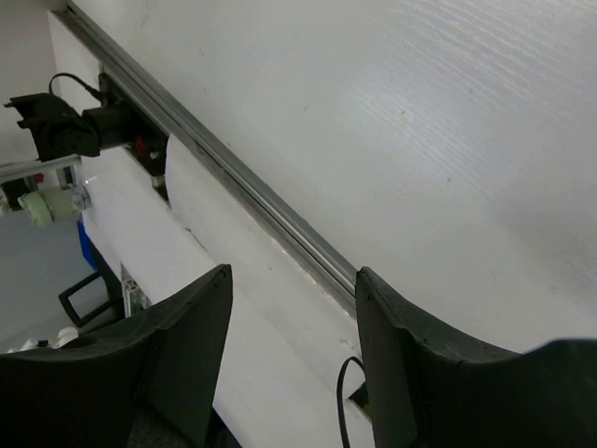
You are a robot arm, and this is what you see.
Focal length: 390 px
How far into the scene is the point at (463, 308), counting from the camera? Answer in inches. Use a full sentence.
Measured from the camera, the point at (463, 308) is 12.1 inches away.

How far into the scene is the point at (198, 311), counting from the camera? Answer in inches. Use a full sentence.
Measured from the camera, the point at (198, 311) is 4.2 inches away.

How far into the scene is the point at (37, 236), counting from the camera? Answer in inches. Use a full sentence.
Measured from the camera, the point at (37, 236) is 104.8 inches away.

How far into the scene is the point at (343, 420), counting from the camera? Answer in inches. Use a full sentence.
Measured from the camera, the point at (343, 420) is 15.0 inches away.

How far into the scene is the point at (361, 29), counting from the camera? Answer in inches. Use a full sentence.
Measured from the camera, the point at (361, 29) is 11.2 inches away.

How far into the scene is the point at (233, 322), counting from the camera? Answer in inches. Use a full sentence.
Measured from the camera, the point at (233, 322) is 24.5 inches away.

